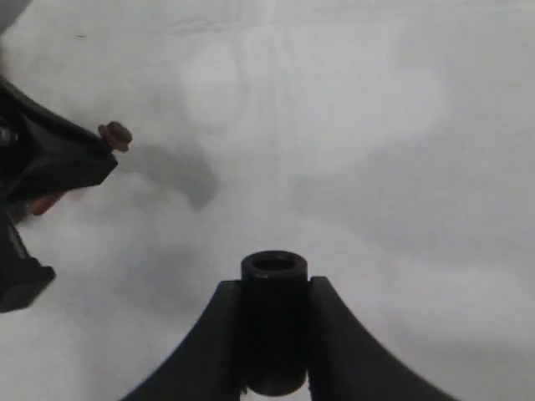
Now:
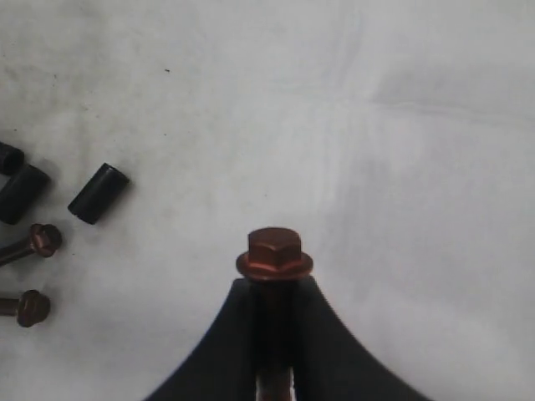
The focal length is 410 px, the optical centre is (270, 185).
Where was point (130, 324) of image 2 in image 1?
[169, 262]
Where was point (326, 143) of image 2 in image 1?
[314, 69]
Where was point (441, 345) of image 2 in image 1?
[459, 238]
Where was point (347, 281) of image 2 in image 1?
[353, 192]
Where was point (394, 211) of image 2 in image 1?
[391, 118]
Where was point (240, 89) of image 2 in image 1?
[229, 40]
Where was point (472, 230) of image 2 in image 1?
[475, 120]
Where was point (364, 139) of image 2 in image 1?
[350, 56]
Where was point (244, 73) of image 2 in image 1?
[231, 25]
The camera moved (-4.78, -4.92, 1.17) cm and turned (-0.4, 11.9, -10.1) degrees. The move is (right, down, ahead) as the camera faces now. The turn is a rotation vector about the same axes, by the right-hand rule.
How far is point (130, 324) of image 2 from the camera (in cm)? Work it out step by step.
Match in image 1: (169, 262)
Lens distortion: small
Corrected for the turn = (169, 262) rotated by (0.4, -11.9, 10.1) degrees = (60, 237)
Shift in y = 237 - 324 = -87 px
Pixels from centre = 237 - 185 = 52 px
Depth = (focal length * move down - pixels from centre * move ahead) / shift = (410 * (-4.92) - 52 * 1.17) / (-87) = (-2017.2 - 60.84) / (-87) = -2078.04 / (-87) = 23.9 cm
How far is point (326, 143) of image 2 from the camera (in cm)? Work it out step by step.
Match in image 1: (314, 69)
Lens distortion: small
Corrected for the turn = (314, 69) rotated by (0.4, -11.9, 10.1) degrees = (249, 69)
Shift in x = 249 - 326 = -77 px
Pixels from centre = 249 - 270 = -21 px
Depth = (focal length * move right - pixels from centre * move ahead) / shift = (410 * (-4.78) - (-21) * 1.17) / (-77) = (-1959.8 - (-24.57)) / (-77) = -1935.23 / (-77) = 25.1 cm
